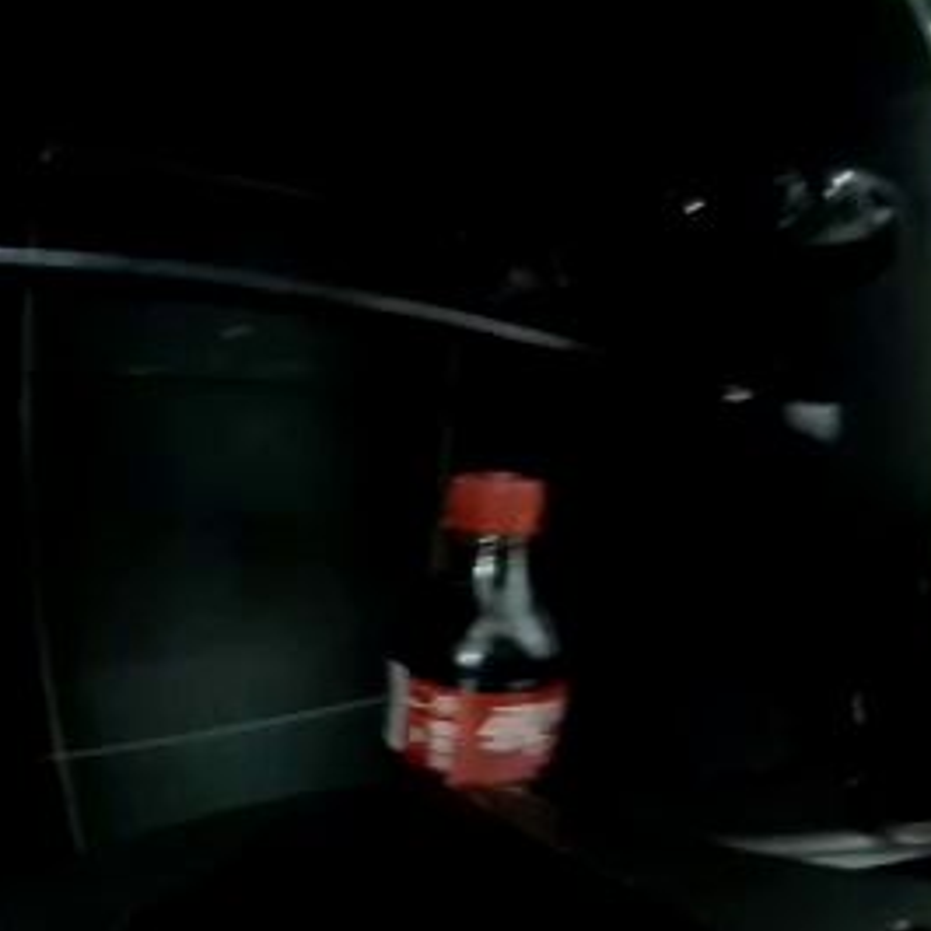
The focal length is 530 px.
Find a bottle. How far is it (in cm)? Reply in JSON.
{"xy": [474, 680], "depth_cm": 15.3}
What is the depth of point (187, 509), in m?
0.278
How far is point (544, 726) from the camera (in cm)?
15.7
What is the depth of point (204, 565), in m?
0.287
